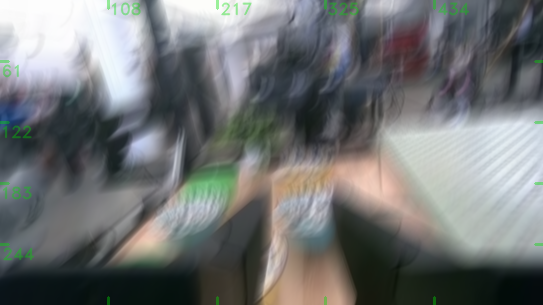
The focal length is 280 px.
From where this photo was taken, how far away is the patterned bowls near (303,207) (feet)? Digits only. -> 1.5
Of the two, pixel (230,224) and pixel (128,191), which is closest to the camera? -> pixel (230,224)
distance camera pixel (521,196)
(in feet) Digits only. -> 0.7
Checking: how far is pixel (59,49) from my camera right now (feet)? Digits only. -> 13.3
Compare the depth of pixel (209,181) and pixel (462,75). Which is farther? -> pixel (462,75)
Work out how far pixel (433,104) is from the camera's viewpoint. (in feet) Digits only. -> 11.3
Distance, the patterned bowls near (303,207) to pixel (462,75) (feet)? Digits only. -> 13.1
